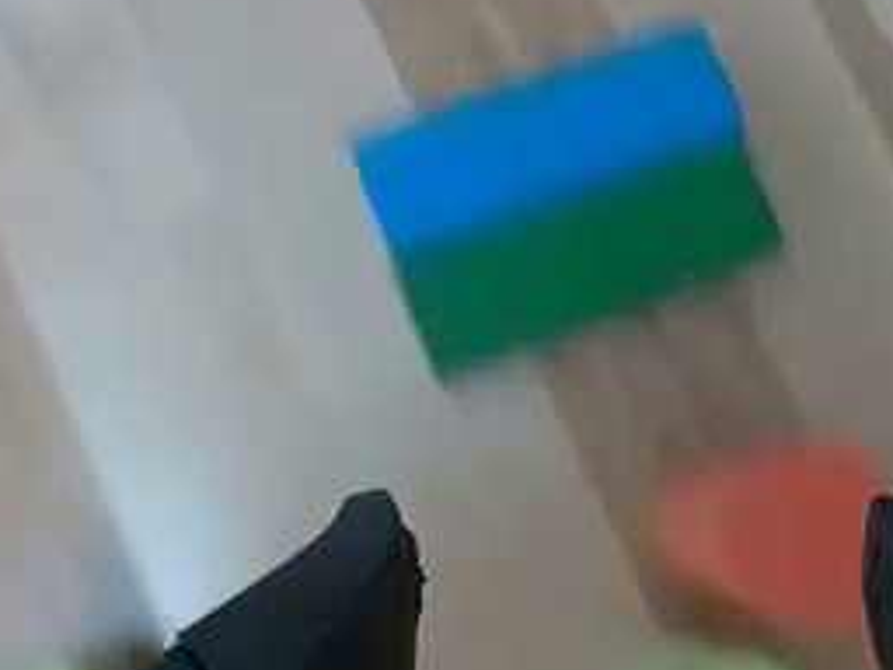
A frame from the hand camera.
### 5 centimeters: is the blue bar at (622, 109) wider than that?
(a) No (b) Yes
a

### Work out how long the blue bar at (622, 109) is.
(a) 21 centimeters (b) 8 centimeters (c) 12 centimeters
b

### camera to the blue bar at (622, 109) distance pls
(a) 23 centimeters (b) 36 centimeters
a

